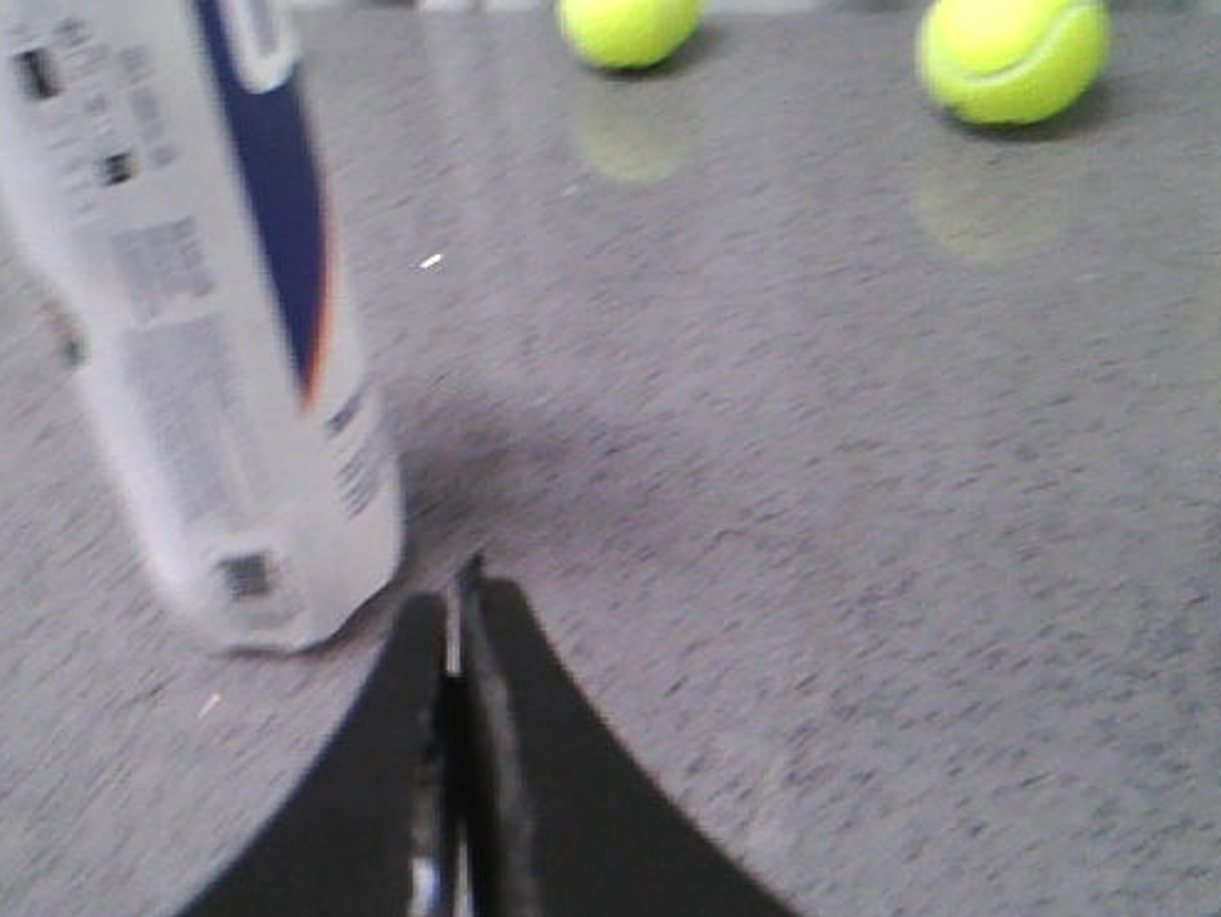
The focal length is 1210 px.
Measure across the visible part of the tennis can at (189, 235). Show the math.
True span ≈ 6.6 cm
Opposite edges: (42, 283), (322, 192)
Span in pixels = √((322 - 42)² + (283 - 192)²) = 294 px
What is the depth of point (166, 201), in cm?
25.6
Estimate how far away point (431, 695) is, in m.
0.092
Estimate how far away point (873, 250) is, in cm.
45.8
